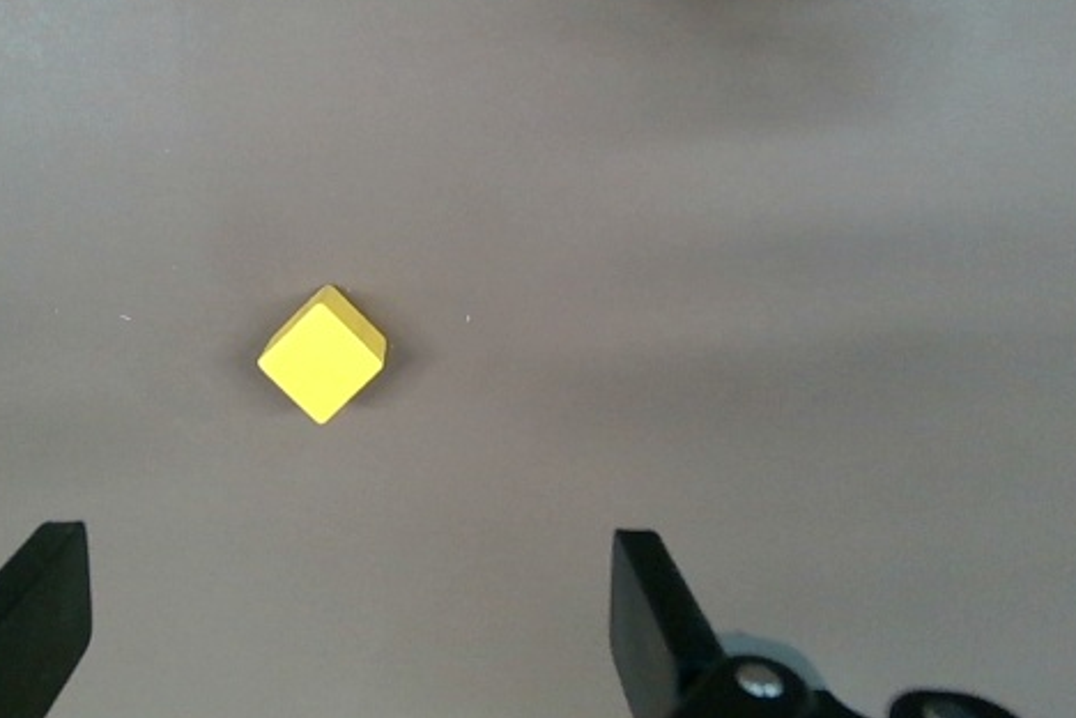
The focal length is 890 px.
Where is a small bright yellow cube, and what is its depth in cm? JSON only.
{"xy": [327, 350], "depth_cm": 46.3}
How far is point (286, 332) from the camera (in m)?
0.479
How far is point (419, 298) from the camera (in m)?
0.517
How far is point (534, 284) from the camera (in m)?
0.516
